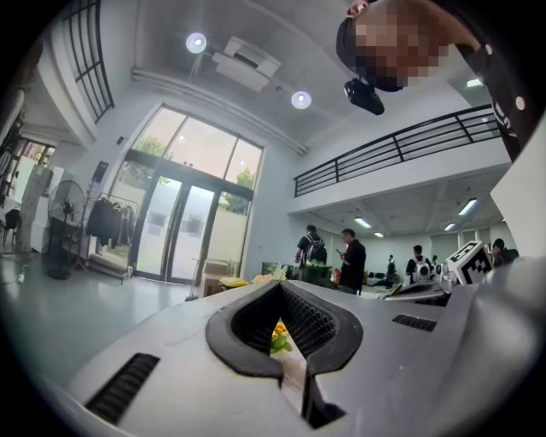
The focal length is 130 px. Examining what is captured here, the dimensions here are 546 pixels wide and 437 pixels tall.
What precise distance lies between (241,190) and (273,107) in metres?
3.021

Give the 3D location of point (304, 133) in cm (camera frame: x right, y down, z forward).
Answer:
(103.4, -304.3, 412.9)

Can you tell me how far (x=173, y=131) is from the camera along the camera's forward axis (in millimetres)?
2397

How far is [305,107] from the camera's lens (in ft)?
8.867

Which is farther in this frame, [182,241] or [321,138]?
[321,138]

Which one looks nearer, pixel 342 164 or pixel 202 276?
pixel 202 276

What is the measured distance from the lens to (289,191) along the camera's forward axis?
158.91 inches

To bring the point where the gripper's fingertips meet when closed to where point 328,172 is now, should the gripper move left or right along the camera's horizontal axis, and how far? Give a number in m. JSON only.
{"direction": "right", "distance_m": 1.403}

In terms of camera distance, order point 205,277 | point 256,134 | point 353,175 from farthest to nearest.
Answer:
point 256,134 → point 353,175 → point 205,277

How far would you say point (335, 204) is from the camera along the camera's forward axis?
9.048ft

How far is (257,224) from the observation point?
3246 mm

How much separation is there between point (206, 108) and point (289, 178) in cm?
325.4

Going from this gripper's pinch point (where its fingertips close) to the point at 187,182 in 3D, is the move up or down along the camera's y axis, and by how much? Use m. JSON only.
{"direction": "up", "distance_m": 0.874}

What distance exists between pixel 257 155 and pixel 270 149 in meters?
0.485

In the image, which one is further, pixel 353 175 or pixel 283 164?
pixel 283 164

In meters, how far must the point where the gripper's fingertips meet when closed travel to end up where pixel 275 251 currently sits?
3.437

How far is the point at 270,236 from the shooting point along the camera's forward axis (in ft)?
11.234

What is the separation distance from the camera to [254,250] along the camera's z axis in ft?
10.161

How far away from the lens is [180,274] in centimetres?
226.9

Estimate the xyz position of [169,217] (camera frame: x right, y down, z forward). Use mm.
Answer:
(-2279, -6, 2310)

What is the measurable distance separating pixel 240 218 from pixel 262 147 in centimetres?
242.7

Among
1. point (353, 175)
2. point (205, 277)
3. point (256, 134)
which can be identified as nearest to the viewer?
point (205, 277)

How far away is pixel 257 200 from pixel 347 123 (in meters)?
3.408

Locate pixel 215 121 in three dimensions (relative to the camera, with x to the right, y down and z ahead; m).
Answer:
(-1.725, -2.758, 3.000)

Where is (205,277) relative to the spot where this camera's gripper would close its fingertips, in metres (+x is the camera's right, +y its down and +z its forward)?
(-1.249, 1.014, 1.879)

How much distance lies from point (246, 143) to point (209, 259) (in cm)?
344.1

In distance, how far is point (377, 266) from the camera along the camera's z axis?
16.515 ft
